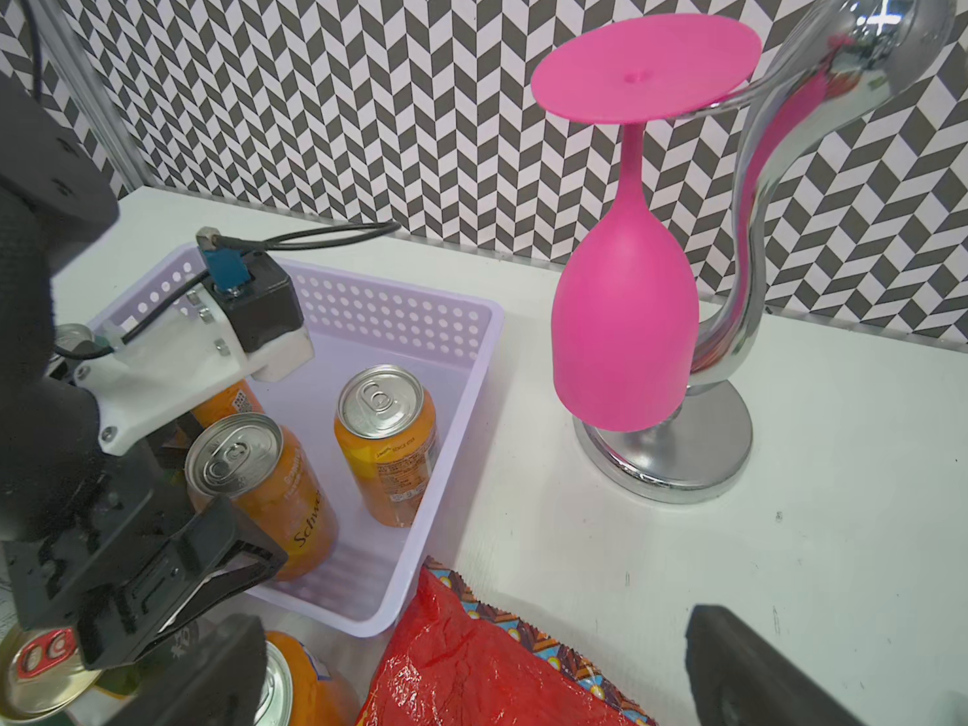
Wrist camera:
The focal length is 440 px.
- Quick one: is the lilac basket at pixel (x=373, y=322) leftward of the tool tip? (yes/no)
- Yes.
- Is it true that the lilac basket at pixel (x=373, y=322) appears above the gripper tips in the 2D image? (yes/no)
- Yes.
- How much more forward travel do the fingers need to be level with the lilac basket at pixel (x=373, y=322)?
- 0.33 metres in the pointing direction.
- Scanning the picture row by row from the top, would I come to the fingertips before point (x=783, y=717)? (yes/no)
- Yes.
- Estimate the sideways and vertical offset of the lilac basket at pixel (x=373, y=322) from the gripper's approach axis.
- Go 0.07 metres to the left and 0.06 metres down.
